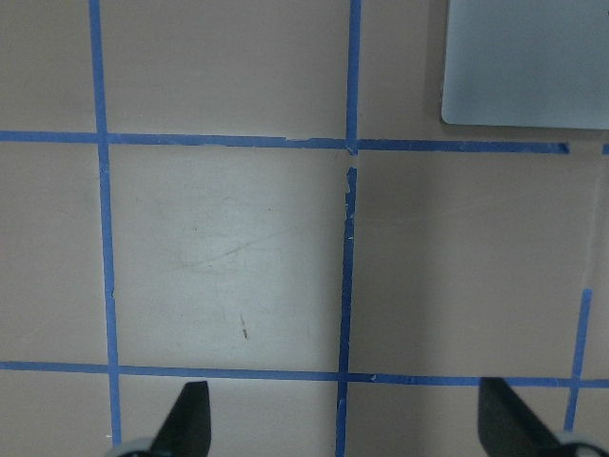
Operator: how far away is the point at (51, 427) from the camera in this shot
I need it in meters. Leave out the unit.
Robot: 0.481
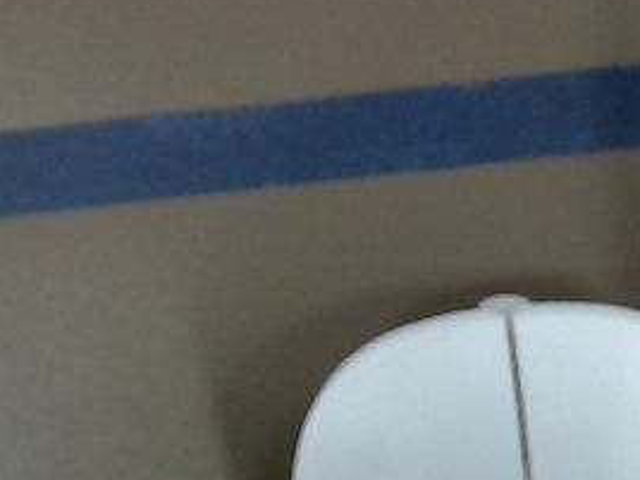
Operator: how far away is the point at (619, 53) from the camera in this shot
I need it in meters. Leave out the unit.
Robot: 0.128
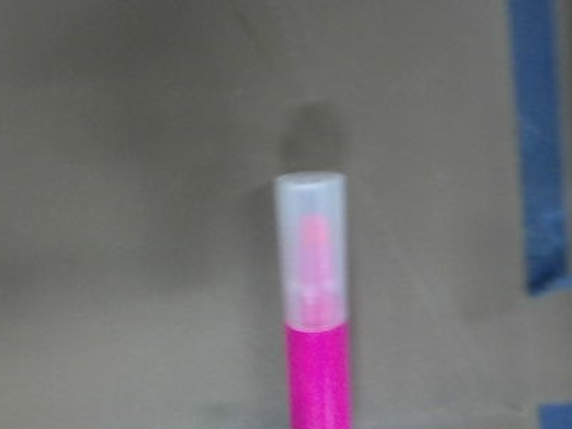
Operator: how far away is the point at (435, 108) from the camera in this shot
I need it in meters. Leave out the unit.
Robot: 0.157
